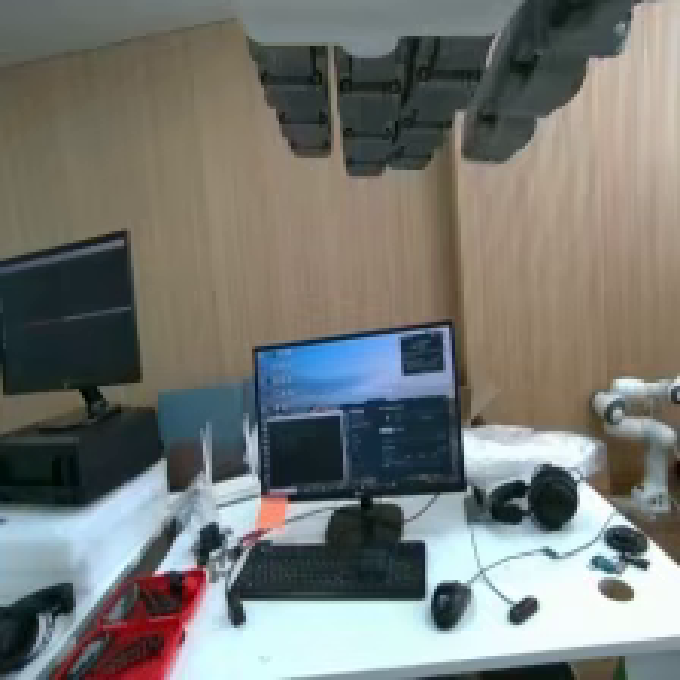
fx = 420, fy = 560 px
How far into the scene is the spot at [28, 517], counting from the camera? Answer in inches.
43 inches

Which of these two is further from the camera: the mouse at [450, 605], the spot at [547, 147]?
the spot at [547, 147]

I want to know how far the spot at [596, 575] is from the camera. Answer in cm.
84 centimetres

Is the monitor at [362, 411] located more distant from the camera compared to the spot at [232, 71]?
no

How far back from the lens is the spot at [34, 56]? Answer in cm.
274 centimetres

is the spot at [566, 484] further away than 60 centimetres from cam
yes

